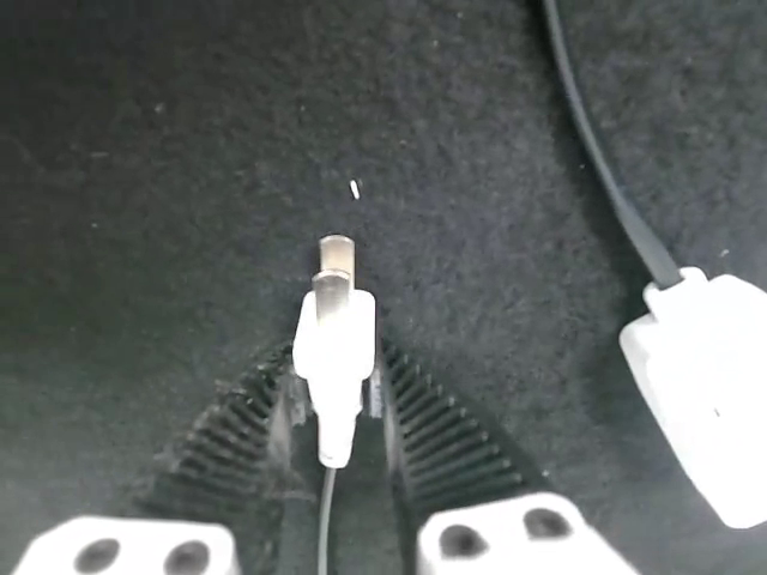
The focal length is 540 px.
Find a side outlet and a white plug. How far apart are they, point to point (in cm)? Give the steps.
Side outlet: pixel (707, 407), depth ≈ 11.0 cm
White plug: pixel (333, 325), depth ≈ 10.8 cm
Difference across the image ≈ 7.7 cm
Depth difference = 11.0 - 10.8 = 0.2 cm
Straight-line distance = sqrt(difference across the image^2 + depth difference^2) = sqrt(7.7^2 + 0.2^2) = 7.7 cm
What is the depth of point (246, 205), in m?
0.107
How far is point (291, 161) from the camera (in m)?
0.104
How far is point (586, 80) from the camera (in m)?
0.100
